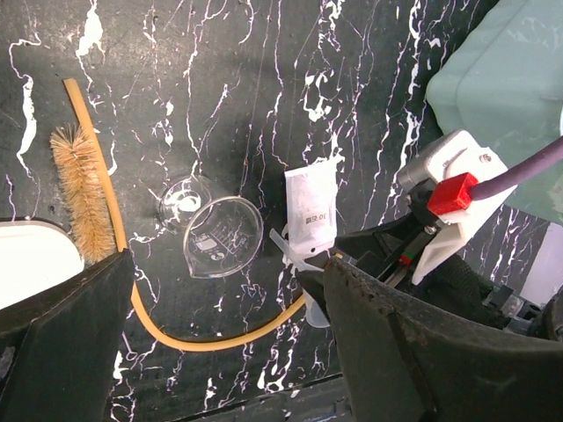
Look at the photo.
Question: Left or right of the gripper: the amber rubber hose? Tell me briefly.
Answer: Left, judging by the image.

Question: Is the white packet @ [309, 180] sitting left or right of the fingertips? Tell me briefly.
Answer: Right!

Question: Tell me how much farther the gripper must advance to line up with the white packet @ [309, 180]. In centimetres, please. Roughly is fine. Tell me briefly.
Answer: 17 centimeters in the pointing direction.

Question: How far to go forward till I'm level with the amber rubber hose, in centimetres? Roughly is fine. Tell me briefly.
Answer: 5 centimeters ahead.

